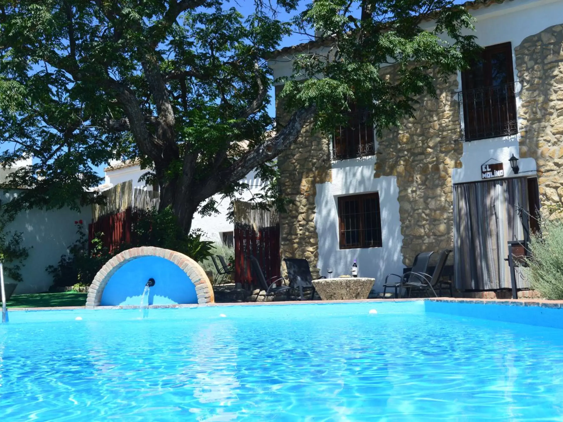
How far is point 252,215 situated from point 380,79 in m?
4.97

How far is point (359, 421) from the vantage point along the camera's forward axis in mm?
2682

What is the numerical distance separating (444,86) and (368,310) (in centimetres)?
549

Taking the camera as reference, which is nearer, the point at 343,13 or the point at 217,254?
the point at 343,13

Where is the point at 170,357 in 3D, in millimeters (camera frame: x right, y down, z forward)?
(-907, 1195, 4904)

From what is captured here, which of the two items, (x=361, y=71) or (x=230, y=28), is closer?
(x=361, y=71)

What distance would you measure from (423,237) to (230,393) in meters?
9.17

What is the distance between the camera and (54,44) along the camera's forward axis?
1052cm

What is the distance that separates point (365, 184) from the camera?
12655 millimetres

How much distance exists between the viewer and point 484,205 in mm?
11289

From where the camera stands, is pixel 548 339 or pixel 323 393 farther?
pixel 548 339

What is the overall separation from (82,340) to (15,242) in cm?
984

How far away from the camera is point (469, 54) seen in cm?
1139

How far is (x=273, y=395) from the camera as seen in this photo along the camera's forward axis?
3.32 m

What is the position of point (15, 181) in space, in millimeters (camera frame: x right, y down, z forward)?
(-6414, -701, 14383)

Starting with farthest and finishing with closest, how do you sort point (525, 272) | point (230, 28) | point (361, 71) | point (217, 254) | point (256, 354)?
point (217, 254), point (230, 28), point (361, 71), point (525, 272), point (256, 354)

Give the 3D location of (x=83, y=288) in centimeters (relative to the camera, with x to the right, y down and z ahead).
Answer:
(-488, 191, 1477)

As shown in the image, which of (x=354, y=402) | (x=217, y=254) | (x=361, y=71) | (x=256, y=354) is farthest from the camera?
(x=217, y=254)

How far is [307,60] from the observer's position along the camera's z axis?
37.4 feet

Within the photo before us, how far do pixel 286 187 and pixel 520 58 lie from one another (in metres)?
5.43

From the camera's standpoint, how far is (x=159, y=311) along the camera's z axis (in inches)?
354

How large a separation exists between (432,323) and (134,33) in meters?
7.01

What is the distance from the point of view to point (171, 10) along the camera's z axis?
11.6m
